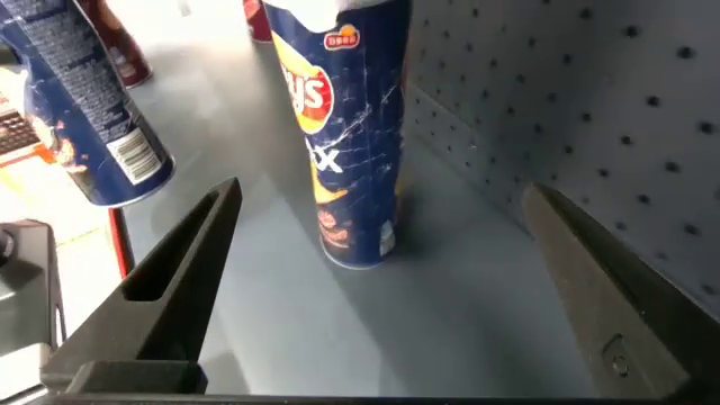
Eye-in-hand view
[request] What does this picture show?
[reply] It shows an open gripper facing a blue Lay's canister on a grey surface, with a perforated panel to the right and other containers nearby.
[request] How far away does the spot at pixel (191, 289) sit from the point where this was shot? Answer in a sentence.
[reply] In this image, the depth of the spot at pixel (191, 289) is roughly 85mm.
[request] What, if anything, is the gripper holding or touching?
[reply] The gripper's jaws are open and it isn't holding anything.
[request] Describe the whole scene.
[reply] Two dark gripper jaws reach over a smooth grey surface where a blue Lay's canister stands beside a grey panel full of small holes. Another blue canister with a barcode is at the left, and parts of reddish containers show further back. Bright light comes in from the upper left.
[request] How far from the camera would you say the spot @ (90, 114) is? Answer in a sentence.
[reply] As far as I can tell, the spot @ (90, 114) is 230mm from the camera.
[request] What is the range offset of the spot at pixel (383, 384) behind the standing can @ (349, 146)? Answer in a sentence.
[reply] Behind the standing can @ (349, 146), at a greater camera distance, sits the spot at pixel (383, 384), by 54mm.
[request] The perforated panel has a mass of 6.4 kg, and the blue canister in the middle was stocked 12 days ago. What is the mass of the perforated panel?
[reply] 6.4 kg
